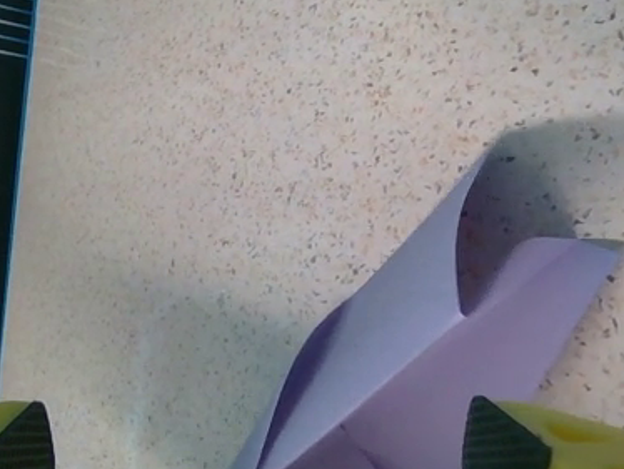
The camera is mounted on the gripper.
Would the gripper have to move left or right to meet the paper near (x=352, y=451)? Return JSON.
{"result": "right"}
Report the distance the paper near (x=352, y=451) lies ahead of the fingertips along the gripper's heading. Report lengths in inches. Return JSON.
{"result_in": 4.2}
